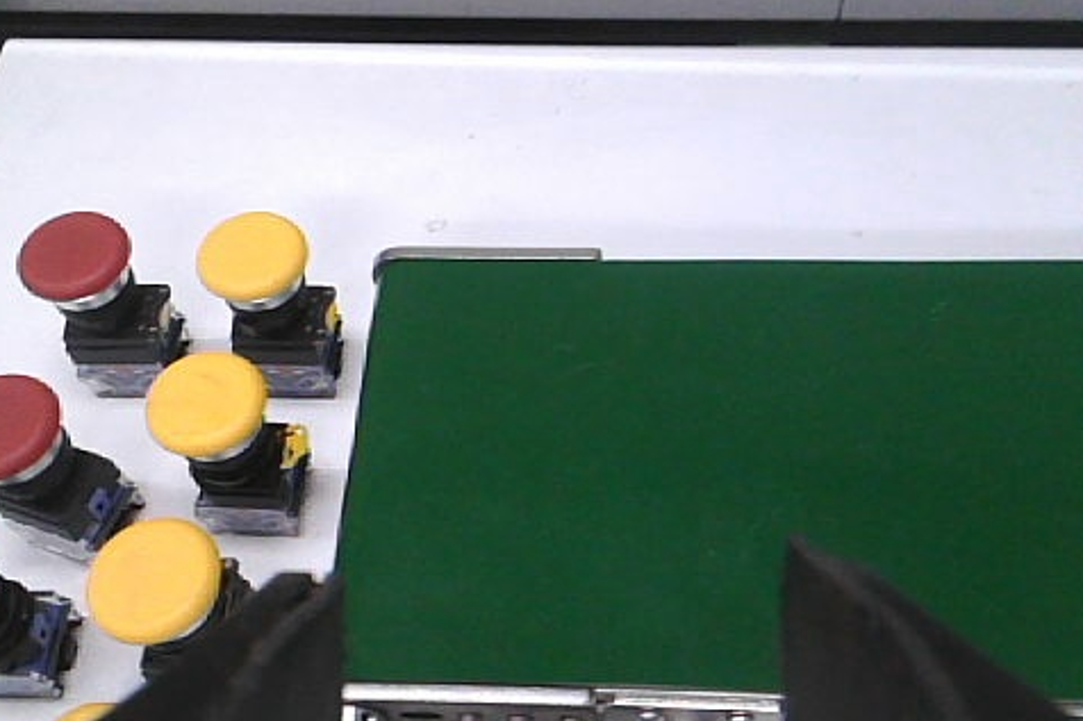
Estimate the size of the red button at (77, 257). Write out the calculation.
Actual span ≈ 3.8 cm
Edges: (19, 257), (128, 257)
Span in pixels = 128 - 19 = 109 px
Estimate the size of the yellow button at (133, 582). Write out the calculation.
Actual span ≈ 3.7 cm
Edges: (87, 582), (219, 582)
Span in pixels = 219 - 87 = 132 px
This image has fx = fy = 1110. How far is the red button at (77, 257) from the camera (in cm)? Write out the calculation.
Distance from the camera = focal length · actual span / span in pixels = 1110 · 3.8 / 109 = 38.7 cm
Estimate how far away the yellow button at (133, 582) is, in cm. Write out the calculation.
Distance from the camera = focal length · actual span / span in pixels = 1110 · 3.7 / 132 = 31.1 cm
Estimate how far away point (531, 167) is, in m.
0.50
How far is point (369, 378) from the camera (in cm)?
36.5
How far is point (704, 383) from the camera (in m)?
0.36
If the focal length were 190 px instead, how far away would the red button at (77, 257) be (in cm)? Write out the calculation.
Distance from the camera = focal length · actual span / span in pixels = 190 · 3.8 / 109 = 6.6 cm
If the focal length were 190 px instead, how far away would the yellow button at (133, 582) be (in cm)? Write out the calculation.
Distance from the camera = focal length · actual span / span in pixels = 190 · 3.7 / 132 = 5.3 cm
